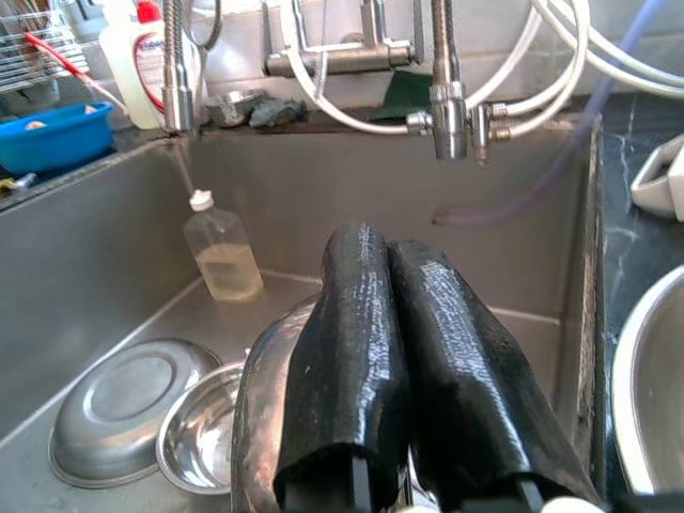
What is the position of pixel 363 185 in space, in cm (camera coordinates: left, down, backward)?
(-2.5, -7.2, -49.3)

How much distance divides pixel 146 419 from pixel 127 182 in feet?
0.979

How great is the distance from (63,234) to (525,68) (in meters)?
0.528

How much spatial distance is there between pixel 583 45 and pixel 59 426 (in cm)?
58.9

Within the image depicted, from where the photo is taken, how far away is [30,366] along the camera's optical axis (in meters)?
0.485

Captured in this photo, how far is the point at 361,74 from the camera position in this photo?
1.498ft

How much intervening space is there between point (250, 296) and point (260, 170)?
182 millimetres

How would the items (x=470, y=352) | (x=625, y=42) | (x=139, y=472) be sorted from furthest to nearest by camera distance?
(x=139, y=472) > (x=625, y=42) > (x=470, y=352)

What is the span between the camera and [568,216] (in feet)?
1.295

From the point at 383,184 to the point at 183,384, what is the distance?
318 mm

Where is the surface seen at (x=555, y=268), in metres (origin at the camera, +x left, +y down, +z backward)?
(-0.215, 0.021, -0.431)

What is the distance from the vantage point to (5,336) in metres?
0.461

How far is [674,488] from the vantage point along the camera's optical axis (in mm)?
109

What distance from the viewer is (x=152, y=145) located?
586 mm

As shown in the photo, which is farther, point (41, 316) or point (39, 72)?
point (39, 72)

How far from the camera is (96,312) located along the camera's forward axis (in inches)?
21.32

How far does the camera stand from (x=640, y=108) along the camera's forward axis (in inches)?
13.16

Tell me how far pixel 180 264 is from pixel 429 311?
633 millimetres

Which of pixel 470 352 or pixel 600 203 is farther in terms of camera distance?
pixel 600 203

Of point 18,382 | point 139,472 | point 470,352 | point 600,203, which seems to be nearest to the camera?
point 470,352

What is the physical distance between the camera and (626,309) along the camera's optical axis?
0.533ft

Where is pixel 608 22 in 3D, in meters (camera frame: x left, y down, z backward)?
(-0.217, -0.183, -0.349)

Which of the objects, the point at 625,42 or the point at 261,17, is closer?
the point at 625,42
